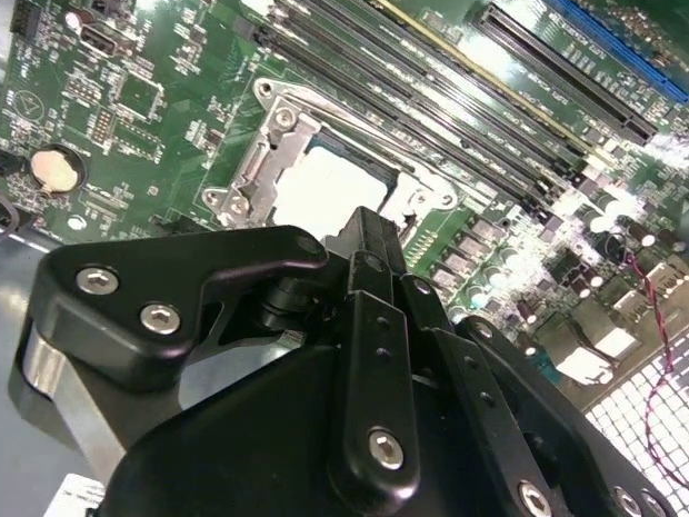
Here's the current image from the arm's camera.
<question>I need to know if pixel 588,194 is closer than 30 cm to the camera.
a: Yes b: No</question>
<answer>a: Yes</answer>
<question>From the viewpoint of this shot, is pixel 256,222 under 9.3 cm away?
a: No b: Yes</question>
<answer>a: No</answer>
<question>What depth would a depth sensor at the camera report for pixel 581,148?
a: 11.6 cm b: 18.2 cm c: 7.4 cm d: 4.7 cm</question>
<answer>b: 18.2 cm</answer>
